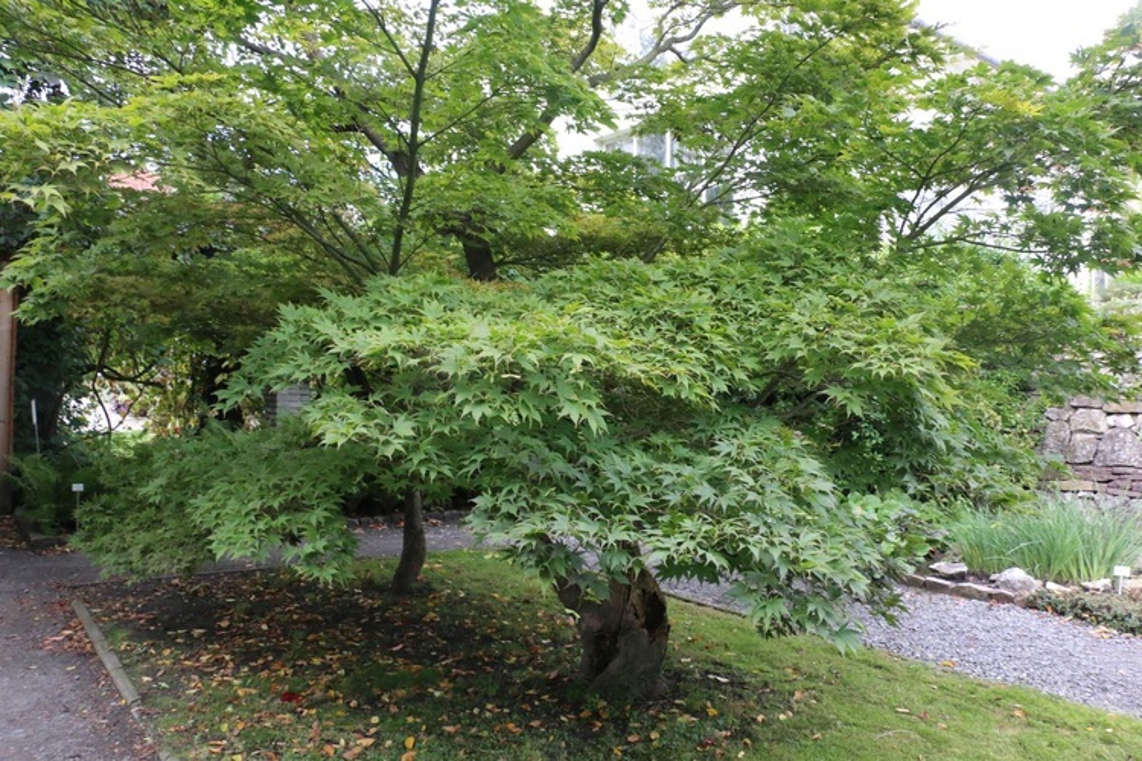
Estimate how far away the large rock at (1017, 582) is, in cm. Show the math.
Edge pixels: (1002, 570), (1030, 594)
True size ≈ 29.6 cm
Apparent size = √((1030 − 1002)² + (594 − 570)²) = 37 px
Focal length ≈ 820 px
Depth = focal length × true size ÷ apparent size = 820 × 29.6 ÷ 37 = 656.0 cm
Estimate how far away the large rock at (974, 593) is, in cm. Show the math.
Edge pixels: (951, 590), (991, 598)
True size ≈ 33.7 cm
Apparent size = √((991 − 951)² + (598 − 590)²) = 41 px
Depth = focal length × true size ÷ apparent size = 820 × 33.7 ÷ 41 = 674.0 cm
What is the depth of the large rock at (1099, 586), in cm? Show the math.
Edge pixels: (1080, 589), (1114, 583)
True size ≈ 26.8 cm
Apparent size = √((1114 − 1080)² + (589 − 583)²) = 35 px
Depth = focal length × true size ÷ apparent size = 820 × 26.8 ÷ 35 = 627.9 cm
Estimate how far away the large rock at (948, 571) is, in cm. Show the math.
Edge pixels: (928, 569), (967, 571)
True size ≈ 33.6 cm
Apparent size = √((967 − 928)² + (571 − 569)²) = 39 px
Depth = focal length × true size ÷ apparent size = 820 × 33.6 ÷ 39 = 706.5 cm
